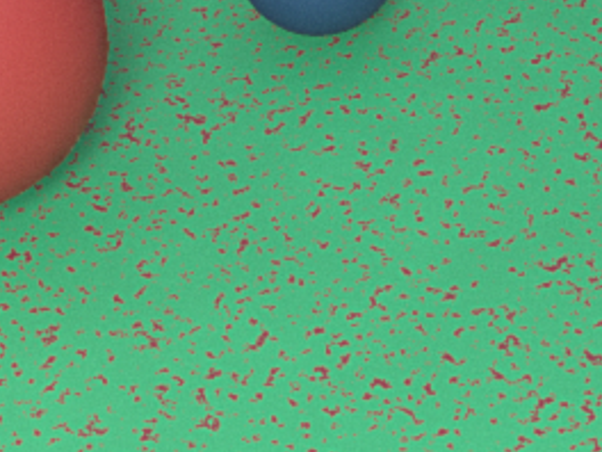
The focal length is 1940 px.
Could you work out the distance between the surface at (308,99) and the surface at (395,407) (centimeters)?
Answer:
10.5
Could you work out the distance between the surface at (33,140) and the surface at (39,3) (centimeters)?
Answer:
3.0
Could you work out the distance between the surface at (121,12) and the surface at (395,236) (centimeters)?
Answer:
11.5
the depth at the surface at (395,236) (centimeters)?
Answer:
44.0
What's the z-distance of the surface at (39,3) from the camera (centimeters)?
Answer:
41.2
